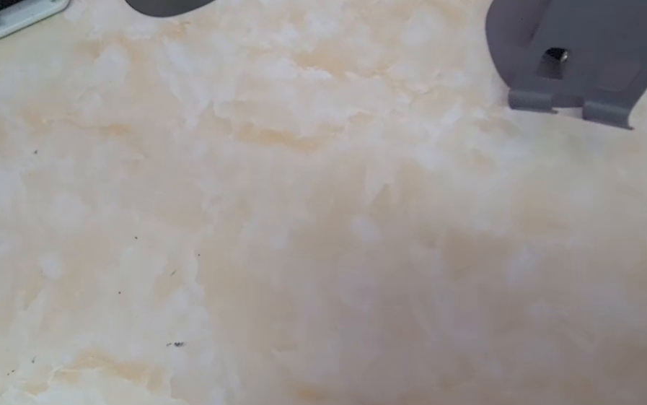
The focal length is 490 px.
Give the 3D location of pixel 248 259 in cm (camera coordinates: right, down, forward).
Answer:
(-4.1, 2.9, 25.7)

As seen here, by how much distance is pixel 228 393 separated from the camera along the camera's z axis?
0.231 metres

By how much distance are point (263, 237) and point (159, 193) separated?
65 millimetres

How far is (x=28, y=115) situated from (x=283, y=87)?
15.9 cm

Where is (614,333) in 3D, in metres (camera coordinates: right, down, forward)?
(0.132, 0.060, 0.259)

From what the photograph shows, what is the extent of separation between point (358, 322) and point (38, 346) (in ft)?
0.556

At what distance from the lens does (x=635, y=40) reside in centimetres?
26.5

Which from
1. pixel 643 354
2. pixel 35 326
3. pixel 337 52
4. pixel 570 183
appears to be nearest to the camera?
pixel 35 326

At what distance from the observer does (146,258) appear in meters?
0.252

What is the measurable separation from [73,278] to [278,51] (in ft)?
0.573

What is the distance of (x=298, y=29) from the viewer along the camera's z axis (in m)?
0.312

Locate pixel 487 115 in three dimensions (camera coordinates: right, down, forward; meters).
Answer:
(0.085, -0.043, 0.298)

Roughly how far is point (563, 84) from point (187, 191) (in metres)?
0.200

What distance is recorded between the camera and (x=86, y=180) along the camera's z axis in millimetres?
266

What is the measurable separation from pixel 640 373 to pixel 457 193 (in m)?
0.111

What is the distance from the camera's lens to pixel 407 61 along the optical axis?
0.308 metres

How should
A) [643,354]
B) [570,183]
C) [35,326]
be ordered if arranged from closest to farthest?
[35,326] < [643,354] < [570,183]

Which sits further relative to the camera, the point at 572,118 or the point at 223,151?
the point at 572,118

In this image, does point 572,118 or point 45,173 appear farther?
point 572,118

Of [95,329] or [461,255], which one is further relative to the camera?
[461,255]

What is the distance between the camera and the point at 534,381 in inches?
9.75

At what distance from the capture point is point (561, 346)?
0.255 meters

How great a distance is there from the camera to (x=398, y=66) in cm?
30.7
